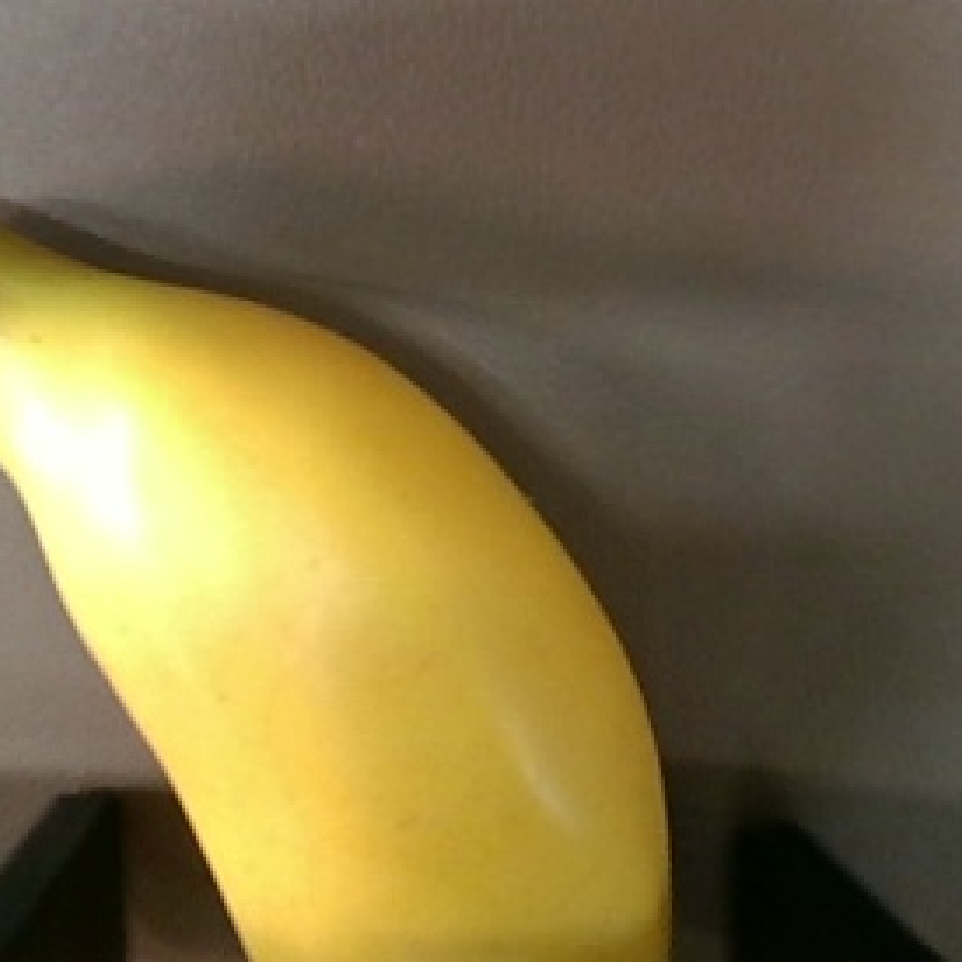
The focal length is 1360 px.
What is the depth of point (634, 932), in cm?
10.9
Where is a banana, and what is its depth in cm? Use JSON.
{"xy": [362, 701], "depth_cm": 10.4}
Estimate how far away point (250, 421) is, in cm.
10.8
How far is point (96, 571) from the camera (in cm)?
11.0
